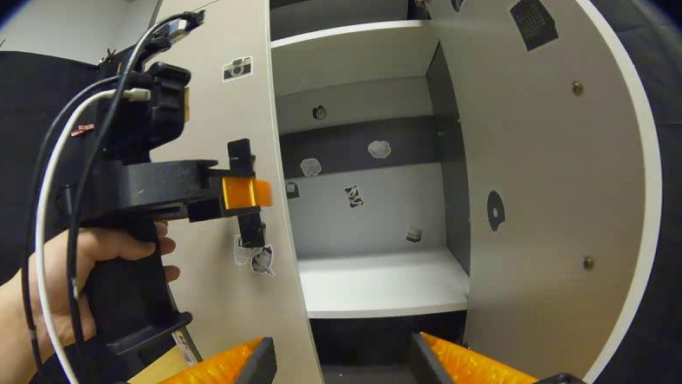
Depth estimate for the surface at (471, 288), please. 0.300 meters
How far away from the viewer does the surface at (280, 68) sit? 0.432 meters
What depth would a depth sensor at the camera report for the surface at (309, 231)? 0.600 meters
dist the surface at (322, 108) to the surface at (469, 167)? 0.374 meters
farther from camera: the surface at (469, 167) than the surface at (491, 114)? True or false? true
